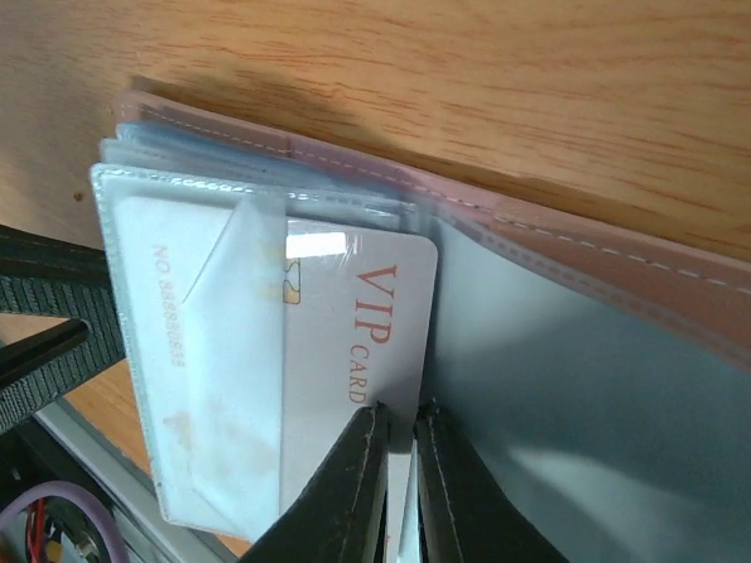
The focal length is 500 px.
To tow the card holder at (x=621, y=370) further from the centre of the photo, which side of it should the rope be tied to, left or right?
right
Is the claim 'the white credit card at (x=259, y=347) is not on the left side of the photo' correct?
no
